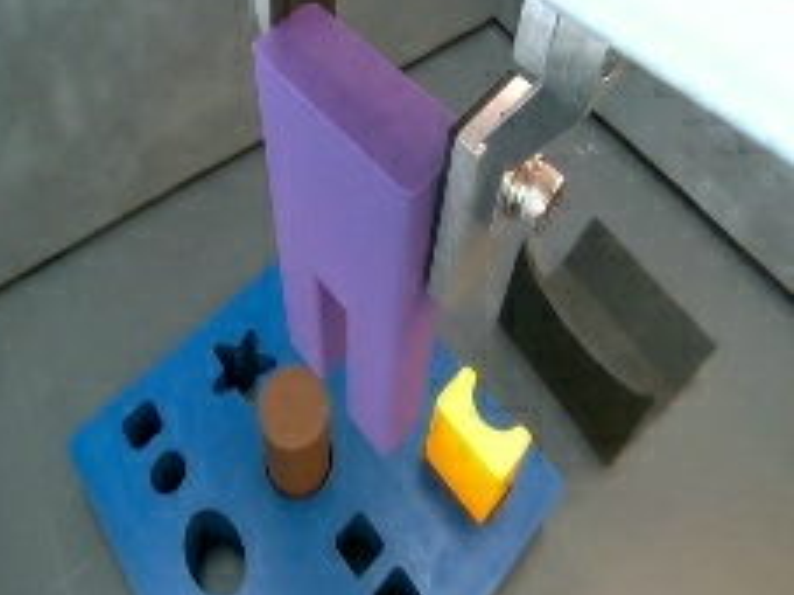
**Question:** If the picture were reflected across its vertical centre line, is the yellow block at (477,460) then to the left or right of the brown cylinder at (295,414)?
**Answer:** left

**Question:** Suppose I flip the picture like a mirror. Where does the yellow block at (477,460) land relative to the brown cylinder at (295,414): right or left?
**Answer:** left

